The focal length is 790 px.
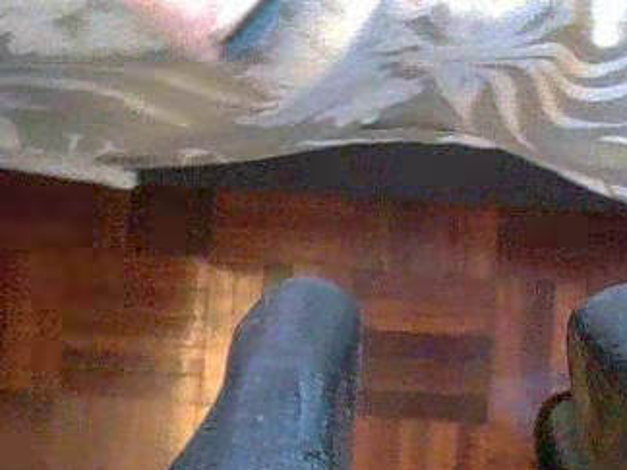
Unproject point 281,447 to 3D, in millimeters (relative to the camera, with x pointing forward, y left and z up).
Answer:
(65, 3, -18)

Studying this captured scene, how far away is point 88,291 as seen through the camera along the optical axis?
736mm

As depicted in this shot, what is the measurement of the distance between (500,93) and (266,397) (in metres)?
0.30

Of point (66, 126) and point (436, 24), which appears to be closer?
point (436, 24)

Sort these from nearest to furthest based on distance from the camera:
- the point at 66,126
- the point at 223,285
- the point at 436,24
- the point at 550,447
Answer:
the point at 436,24 < the point at 66,126 < the point at 550,447 < the point at 223,285

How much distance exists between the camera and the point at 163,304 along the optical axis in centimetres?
72.2

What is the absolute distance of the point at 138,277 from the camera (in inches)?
28.71

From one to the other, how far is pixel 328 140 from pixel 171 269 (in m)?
0.34

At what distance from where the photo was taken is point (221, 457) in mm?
65

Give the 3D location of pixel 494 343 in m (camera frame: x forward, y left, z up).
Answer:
(0.674, -0.160, -0.096)

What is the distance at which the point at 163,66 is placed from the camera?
34.5 centimetres

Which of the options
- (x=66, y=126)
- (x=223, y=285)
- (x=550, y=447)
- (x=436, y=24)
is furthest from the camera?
(x=223, y=285)

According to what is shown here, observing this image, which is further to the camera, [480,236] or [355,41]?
[480,236]

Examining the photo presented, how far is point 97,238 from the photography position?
0.74 metres

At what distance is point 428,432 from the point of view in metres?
0.68

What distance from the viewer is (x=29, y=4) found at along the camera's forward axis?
31.7 centimetres

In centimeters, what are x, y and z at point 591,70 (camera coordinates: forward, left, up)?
(31.5, -11.5, 6.9)

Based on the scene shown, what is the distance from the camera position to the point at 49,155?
0.48 metres

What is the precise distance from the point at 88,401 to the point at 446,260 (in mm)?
350

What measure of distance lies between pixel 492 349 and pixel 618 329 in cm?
60.8

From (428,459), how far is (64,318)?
35.6 centimetres

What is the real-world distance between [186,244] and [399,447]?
0.870ft

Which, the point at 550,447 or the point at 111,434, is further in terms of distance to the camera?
the point at 111,434
